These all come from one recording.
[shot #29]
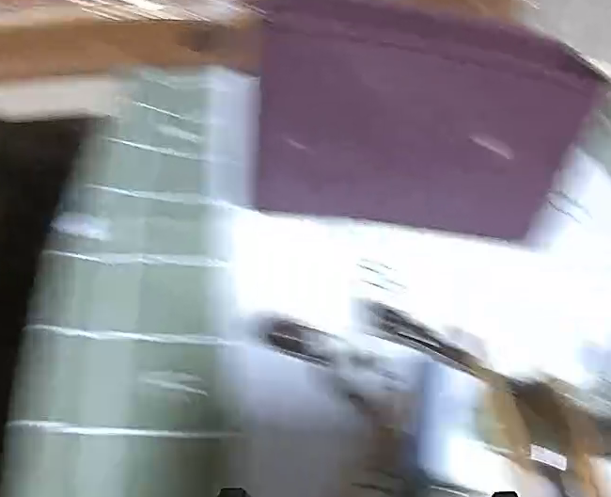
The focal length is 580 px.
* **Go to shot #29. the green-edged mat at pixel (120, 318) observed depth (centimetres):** 24.1
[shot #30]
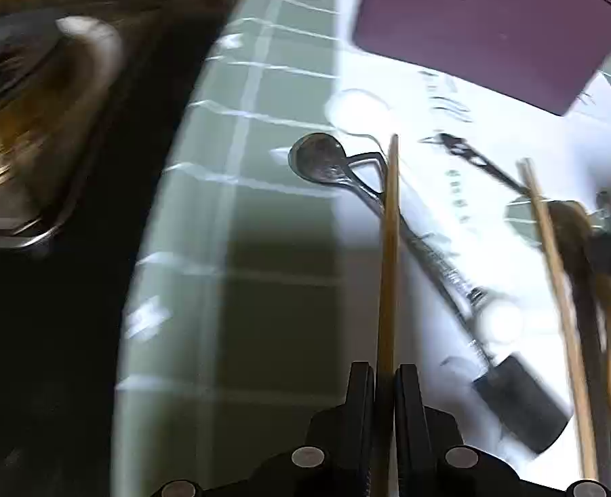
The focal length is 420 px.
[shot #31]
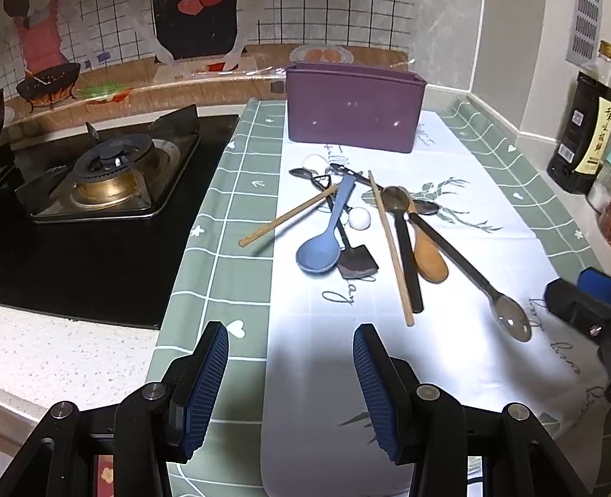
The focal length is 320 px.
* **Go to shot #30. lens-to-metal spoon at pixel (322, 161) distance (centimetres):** 20.5
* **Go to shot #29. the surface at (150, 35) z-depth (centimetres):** 41.7
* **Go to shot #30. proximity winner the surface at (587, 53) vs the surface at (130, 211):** surface at (130, 211)
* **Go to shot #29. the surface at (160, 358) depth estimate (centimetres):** 22.9
